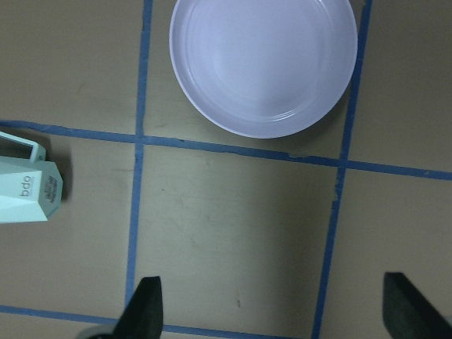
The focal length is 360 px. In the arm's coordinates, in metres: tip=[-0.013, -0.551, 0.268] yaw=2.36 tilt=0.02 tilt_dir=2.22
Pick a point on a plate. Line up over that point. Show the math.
Plate: pixel (263, 34)
Where the gripper would land: (250, 173)
Gap right in the image ≈ 0.018 m
Gap up in the image ≈ 0.160 m
Image right, in the arm's axes = (cos(yaw), sin(yaw)) = (cos(2.36), sin(2.36)) = (-0.710, 0.704)
Image up, in the arm's axes = (-sin(yaw), cos(yaw)) = (-0.704, -0.710)
Move = gap right × image right + gap up × image up = 0.018 × (-0.710, 0.704) + 0.160 × (-0.704, -0.710) = (-0.125, -0.101) m
New position = tip + move = (-0.013, -0.551) + (-0.125, -0.101) = (-0.138, -0.652) m
Distance to move = √((-0.125)² + (-0.101)²) = 0.161 m
Lined up already (within 0.02 m)? 0.161 ≥ 0.02, so no
